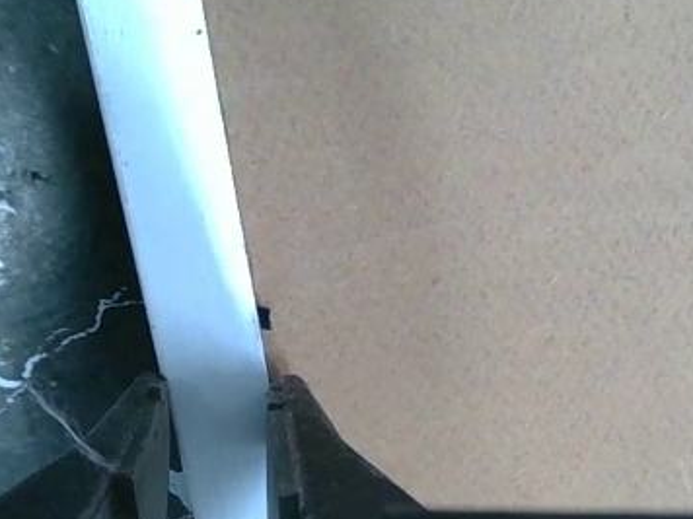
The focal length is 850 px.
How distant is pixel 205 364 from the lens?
14.2cm

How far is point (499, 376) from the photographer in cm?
19.0

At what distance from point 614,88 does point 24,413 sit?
14.0 centimetres

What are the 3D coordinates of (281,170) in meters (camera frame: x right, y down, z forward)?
(-0.013, -0.017, 0.164)

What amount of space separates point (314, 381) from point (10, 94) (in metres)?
0.085

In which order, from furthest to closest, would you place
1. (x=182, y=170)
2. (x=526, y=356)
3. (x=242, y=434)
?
(x=526, y=356) → (x=182, y=170) → (x=242, y=434)

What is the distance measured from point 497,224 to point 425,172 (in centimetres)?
2.0

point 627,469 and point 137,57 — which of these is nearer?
point 137,57

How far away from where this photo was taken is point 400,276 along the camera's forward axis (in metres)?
0.177

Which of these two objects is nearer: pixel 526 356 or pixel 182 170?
pixel 182 170

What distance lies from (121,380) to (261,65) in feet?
0.243

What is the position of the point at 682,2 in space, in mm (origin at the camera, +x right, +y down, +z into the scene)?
(65, -50, 172)

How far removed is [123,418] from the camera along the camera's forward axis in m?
0.114

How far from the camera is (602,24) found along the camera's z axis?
0.170 metres

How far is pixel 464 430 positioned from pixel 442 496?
0.060ft

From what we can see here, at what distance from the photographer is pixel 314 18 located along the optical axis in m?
0.157

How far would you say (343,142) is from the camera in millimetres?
165

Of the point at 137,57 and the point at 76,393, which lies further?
the point at 76,393

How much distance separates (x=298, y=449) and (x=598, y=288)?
10.6 cm

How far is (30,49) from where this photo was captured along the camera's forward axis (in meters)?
0.156

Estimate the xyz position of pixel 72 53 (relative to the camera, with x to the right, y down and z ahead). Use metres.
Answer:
(-0.052, -0.039, 0.158)

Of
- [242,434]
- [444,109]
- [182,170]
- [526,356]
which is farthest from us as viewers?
[526,356]

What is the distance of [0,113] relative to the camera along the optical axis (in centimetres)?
15.8
